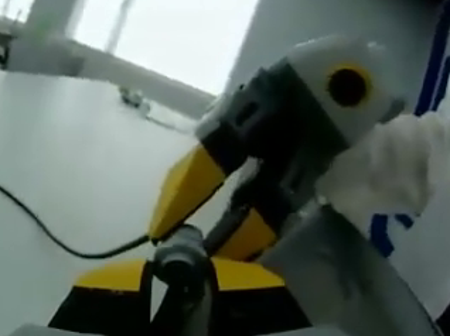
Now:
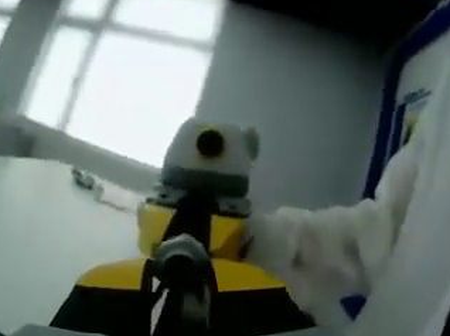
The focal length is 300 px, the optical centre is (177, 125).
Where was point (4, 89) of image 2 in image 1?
[51, 14]
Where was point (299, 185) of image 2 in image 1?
hidden
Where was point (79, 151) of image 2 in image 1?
[127, 72]
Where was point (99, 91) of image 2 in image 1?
[149, 13]
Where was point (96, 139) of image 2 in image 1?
[145, 60]
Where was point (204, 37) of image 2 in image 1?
out of view
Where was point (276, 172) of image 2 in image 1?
hidden
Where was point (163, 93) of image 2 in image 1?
[214, 18]
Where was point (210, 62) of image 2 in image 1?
out of view
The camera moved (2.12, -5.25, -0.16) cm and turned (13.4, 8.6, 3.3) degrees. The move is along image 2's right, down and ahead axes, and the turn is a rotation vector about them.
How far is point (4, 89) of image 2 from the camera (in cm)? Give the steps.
Same point in image 1: (51, 14)
Lens distortion: too large to triangulate
Estimated depth ≈ 267.3 cm
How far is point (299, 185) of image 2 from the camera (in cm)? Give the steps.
Same point in image 1: hidden, so can't triangulate
Estimated depth ≈ 227.5 cm
